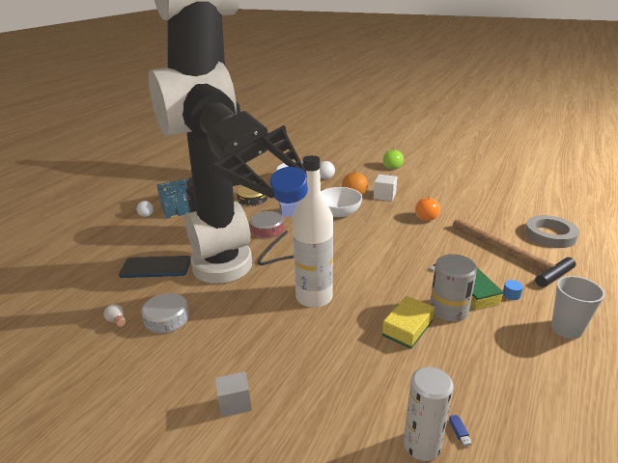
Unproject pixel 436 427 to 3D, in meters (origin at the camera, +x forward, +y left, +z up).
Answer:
(0.613, -0.167, -0.256)

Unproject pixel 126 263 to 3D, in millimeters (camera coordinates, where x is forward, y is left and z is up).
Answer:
(1072, 417, -74)

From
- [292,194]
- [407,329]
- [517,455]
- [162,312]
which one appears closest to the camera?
[292,194]

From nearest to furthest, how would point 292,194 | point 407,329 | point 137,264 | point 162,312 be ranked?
point 292,194
point 407,329
point 162,312
point 137,264

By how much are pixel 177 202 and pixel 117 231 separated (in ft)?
0.553

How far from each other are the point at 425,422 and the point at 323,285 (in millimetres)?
360

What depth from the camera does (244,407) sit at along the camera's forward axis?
72.3cm

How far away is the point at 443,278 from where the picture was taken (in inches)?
33.54

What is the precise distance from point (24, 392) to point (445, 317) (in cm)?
74.0

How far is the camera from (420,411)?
603mm

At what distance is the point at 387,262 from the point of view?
3.495 ft

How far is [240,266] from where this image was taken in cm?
101.3

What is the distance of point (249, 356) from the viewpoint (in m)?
0.829

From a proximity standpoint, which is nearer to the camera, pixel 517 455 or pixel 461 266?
pixel 517 455

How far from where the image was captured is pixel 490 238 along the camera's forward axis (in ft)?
3.614

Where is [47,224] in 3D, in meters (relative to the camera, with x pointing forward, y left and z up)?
(1.257, 0.697, 0.019)

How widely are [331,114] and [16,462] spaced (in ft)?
5.521

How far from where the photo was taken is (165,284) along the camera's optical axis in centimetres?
101.7

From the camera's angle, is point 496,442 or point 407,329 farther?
point 407,329

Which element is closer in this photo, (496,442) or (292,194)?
(292,194)

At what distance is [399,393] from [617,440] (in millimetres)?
310

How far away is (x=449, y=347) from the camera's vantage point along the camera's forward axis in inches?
32.90

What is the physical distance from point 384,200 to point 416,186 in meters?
0.137
